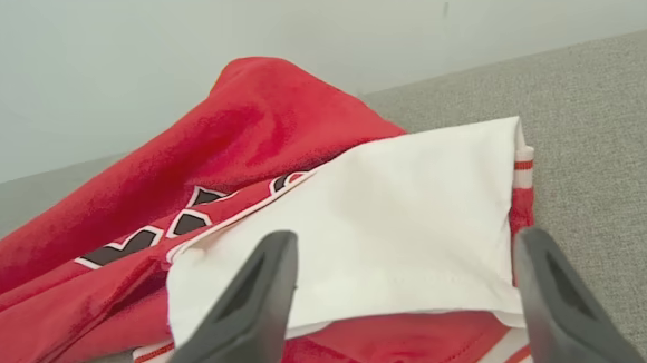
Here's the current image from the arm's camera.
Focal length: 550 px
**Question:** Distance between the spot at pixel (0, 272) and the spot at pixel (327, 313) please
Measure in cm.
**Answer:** 22.2

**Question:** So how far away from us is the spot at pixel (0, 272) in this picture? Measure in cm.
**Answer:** 31.1

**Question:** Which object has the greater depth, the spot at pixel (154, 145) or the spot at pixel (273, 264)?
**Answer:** spot at pixel (154, 145)

